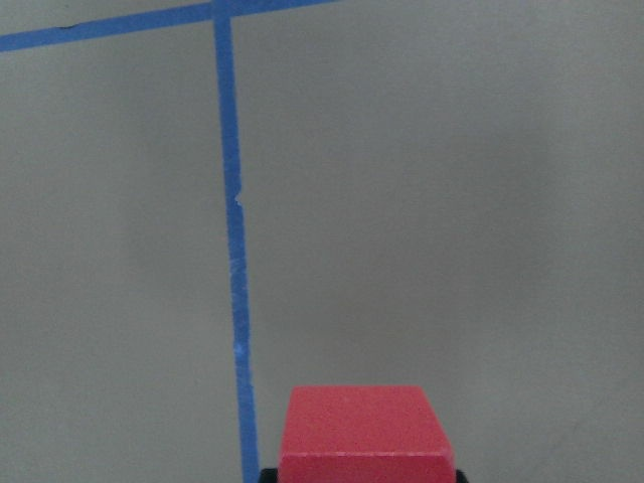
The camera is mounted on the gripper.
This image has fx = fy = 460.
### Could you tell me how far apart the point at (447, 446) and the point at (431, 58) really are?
18.5 centimeters

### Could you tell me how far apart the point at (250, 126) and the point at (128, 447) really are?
19.8 centimeters

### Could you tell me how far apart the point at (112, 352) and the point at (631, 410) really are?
27.8 centimeters

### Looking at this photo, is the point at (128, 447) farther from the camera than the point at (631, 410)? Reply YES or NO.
YES

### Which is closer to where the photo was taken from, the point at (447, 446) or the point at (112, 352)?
The point at (447, 446)

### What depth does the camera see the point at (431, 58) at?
23.7 centimeters

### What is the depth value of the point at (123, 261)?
26.9 centimeters

